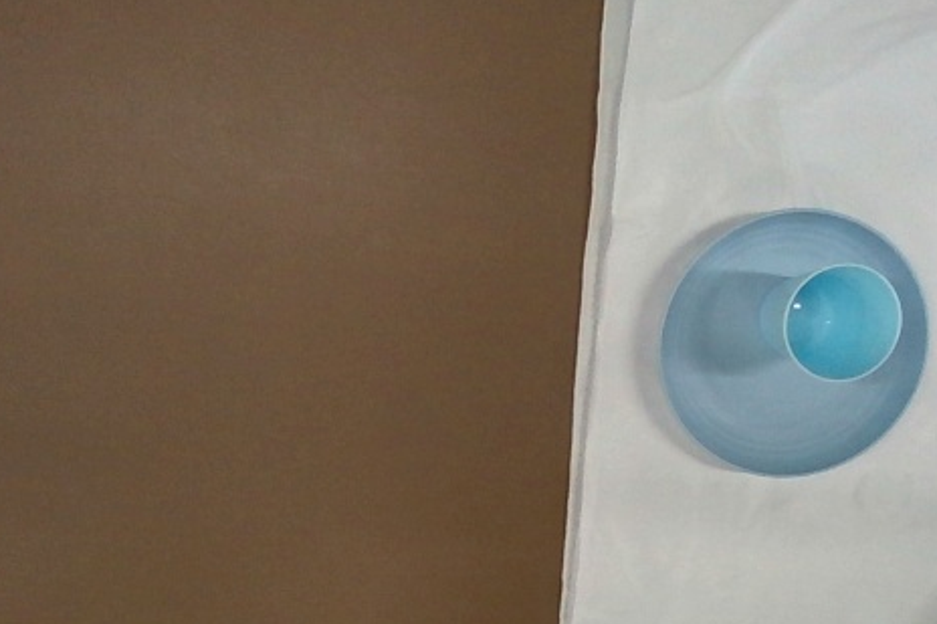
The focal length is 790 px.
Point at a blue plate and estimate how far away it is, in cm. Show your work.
Location: (758, 412)
Edges: (663, 343), (925, 343)
Size in pixels = 925 − 663 = 262 px
Real size ≈ 19.5 cm
Depth = focal length × real size / size in pixels = 790 × 19.5 / 262 = 58.8 cm
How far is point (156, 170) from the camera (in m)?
0.579
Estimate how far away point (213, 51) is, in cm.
56.1
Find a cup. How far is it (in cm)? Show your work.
Location: (835, 318)
Edges: (830, 267), (830, 380)
Size in pixels = 380 − 267 = 113 px
Real size ≈ 7.9 cm
Depth = focal length × real size / size in pixels = 790 × 7.9 / 113 = 55.2 cm
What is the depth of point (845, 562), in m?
0.628
